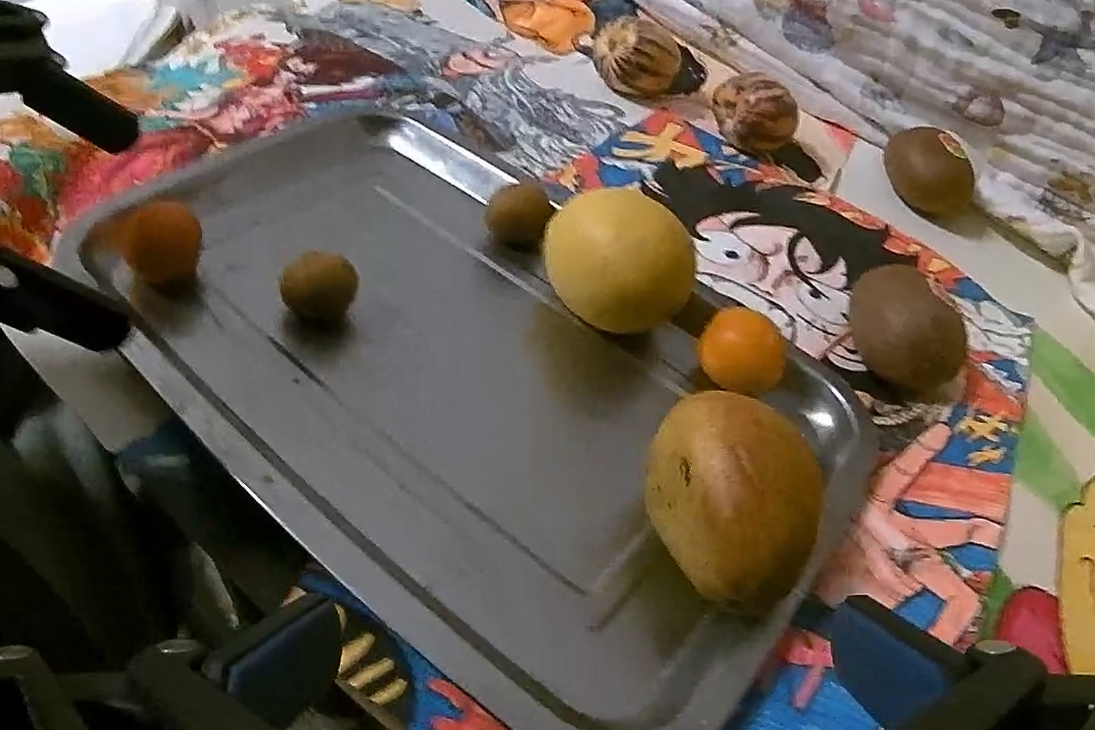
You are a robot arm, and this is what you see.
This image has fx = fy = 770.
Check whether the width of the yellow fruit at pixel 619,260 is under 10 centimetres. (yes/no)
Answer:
yes
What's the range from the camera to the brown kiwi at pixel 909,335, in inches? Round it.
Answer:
12 inches
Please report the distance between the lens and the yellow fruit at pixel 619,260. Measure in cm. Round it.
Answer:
28 centimetres
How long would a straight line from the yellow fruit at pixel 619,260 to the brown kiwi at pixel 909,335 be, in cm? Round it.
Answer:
13 centimetres
